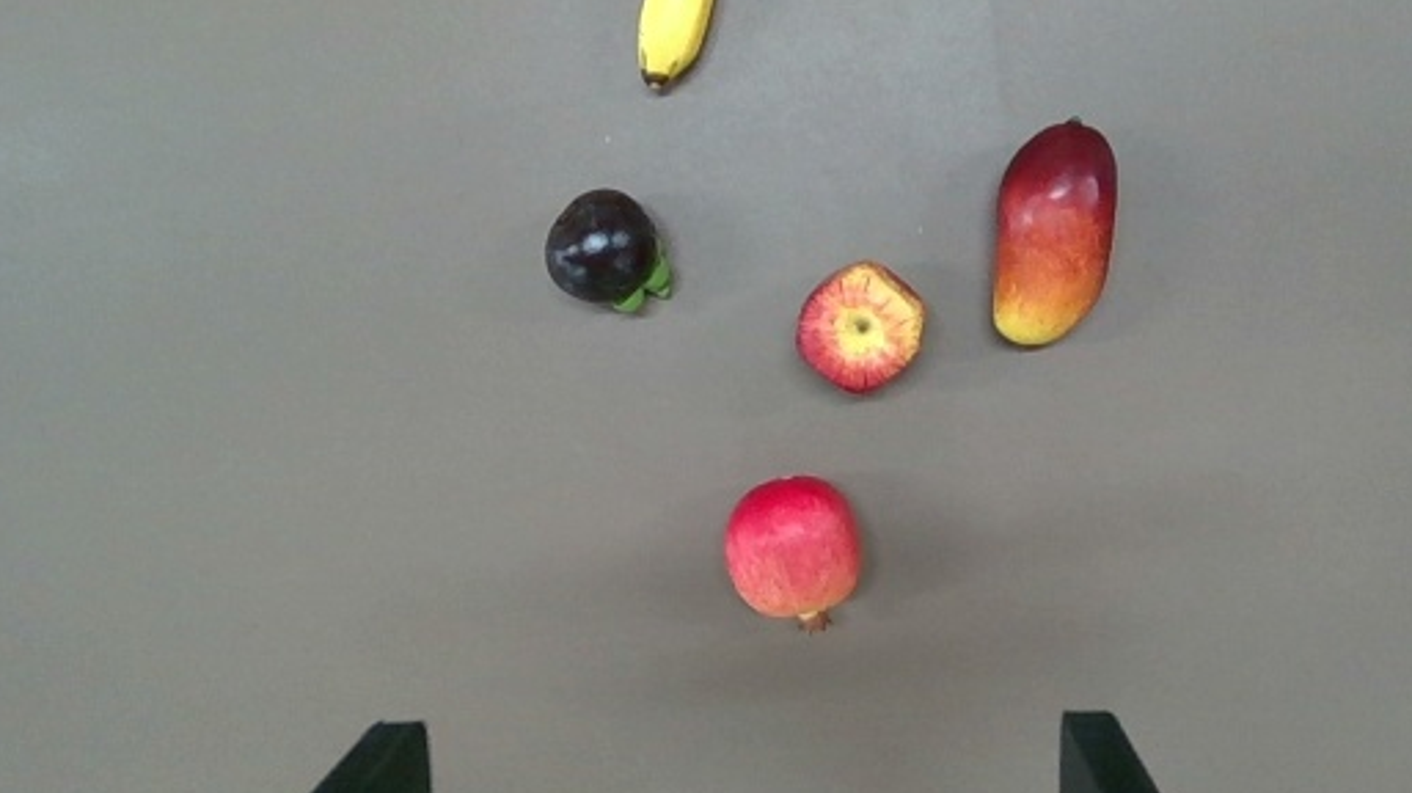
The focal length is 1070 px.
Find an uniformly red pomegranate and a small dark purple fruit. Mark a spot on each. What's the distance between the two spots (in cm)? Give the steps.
Uniformly red pomegranate: at (791, 530), depth ≈ 57.2 cm
Small dark purple fruit: at (606, 254), depth ≈ 57.0 cm
Difference in the image plane ≈ 17.7 cm
Depth difference = 57.2 - 57.0 = 0.2 cm
Distance = sqrt(difference in the image plane^2 + depth difference^2) = sqrt(17.7^2 + 0.2^2) = 17.7 cm
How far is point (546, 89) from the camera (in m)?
0.613
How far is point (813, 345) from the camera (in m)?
0.564
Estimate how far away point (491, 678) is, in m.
0.648
